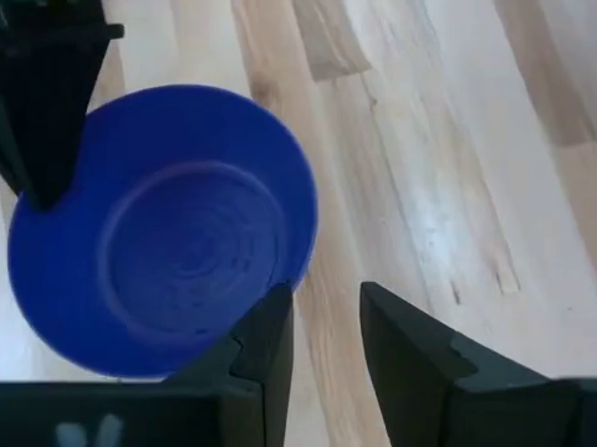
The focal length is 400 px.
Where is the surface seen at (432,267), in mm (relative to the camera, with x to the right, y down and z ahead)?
(81, 27, 247)

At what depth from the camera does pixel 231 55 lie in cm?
28.6

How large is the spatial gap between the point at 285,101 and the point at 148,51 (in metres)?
0.111

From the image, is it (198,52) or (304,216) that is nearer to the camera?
(304,216)

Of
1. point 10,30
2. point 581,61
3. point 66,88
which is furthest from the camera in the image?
point 581,61

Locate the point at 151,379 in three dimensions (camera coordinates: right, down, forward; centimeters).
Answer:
(-5.1, 5.4, 13.8)

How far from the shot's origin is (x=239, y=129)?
18.0cm

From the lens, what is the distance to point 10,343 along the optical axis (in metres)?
0.258

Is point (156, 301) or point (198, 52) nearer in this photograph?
point (156, 301)

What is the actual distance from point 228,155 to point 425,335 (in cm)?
13.9

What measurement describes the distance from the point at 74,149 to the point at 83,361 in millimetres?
85

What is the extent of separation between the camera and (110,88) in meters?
0.289

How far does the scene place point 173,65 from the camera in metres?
0.288

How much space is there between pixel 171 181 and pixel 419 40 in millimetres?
196

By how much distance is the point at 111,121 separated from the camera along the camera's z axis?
0.570 ft

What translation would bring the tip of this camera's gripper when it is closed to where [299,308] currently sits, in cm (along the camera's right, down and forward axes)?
(-0.7, 3.3, 13.9)

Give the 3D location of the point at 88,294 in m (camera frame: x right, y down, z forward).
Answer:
(-0.093, 0.032, 0.176)

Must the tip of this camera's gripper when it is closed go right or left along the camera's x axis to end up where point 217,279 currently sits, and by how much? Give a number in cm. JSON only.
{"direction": "left", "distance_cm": 4.4}

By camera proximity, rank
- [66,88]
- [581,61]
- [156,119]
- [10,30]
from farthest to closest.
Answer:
[581,61] > [156,119] > [66,88] > [10,30]

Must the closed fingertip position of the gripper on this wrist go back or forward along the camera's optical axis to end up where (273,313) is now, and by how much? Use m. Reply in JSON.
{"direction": "back", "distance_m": 0.025}

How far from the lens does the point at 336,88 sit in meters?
0.274

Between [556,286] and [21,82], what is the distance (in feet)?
0.922

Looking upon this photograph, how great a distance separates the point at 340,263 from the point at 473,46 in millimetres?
171

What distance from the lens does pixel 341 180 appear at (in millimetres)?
262

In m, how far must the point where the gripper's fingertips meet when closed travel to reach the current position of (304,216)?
0.061

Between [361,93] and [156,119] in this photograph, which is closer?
[156,119]

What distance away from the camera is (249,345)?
6.9cm
